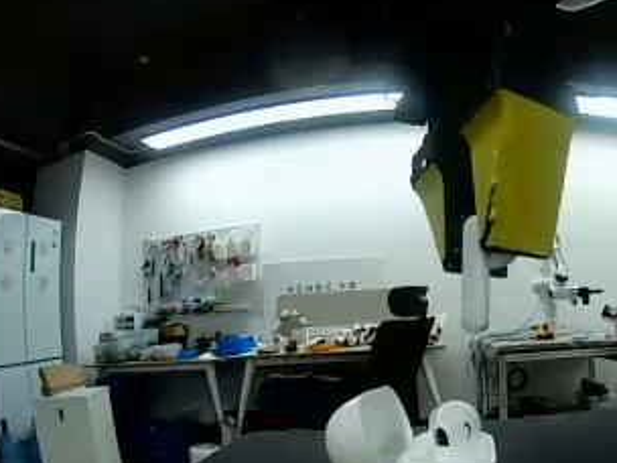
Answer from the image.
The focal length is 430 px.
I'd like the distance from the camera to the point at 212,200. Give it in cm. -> Around 366.6 centimetres.
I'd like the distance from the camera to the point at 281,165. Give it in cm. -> Around 355.8 centimetres.
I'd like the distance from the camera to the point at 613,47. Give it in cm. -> Around 255.3 centimetres.
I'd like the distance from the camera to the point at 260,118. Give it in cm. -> Around 325.0 centimetres.
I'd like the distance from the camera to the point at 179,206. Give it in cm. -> Around 375.7 centimetres.
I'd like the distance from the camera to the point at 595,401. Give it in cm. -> Around 217.2 centimetres.
